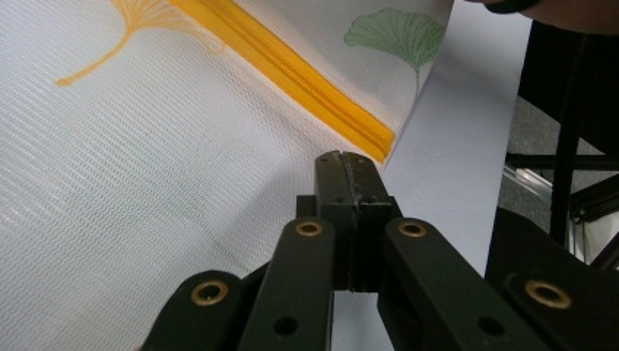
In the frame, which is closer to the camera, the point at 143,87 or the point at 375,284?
the point at 375,284

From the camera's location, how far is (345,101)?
128 mm

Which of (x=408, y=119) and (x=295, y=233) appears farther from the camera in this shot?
(x=408, y=119)

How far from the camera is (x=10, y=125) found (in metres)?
0.09

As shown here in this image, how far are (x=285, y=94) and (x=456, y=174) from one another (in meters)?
0.08

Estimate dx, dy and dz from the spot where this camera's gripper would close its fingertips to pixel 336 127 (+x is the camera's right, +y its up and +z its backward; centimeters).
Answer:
(0.1, 2.6, -0.9)

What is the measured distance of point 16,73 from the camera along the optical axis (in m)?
0.10

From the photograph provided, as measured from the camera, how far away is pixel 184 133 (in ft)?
0.34

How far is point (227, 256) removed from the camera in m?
0.09

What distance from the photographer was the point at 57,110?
95mm

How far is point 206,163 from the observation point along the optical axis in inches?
4.04

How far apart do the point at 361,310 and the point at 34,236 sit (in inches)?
3.47

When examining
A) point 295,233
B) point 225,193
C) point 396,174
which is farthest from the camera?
point 396,174

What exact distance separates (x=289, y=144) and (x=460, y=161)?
0.250ft

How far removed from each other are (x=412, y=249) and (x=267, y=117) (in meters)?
0.07

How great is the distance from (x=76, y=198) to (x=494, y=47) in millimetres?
214

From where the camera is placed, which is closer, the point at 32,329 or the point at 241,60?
the point at 32,329

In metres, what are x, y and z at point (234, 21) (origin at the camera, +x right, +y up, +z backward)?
(-0.031, 0.063, -0.129)

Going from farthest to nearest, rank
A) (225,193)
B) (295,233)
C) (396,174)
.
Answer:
(396,174), (225,193), (295,233)

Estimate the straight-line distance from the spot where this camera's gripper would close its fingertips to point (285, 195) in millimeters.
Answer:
19

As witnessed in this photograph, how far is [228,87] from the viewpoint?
0.12 metres

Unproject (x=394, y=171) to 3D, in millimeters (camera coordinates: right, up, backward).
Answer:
(33, 2, -124)

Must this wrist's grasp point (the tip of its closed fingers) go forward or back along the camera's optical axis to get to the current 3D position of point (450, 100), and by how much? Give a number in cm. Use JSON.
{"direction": "forward", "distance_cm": 4.0}

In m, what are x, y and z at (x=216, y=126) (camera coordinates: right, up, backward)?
(-0.032, 0.017, -0.109)

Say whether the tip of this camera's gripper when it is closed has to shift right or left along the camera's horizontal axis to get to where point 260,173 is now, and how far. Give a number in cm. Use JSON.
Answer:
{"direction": "left", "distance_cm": 2.6}

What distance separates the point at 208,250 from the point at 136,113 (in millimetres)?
51

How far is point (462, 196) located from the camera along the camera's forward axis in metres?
0.13
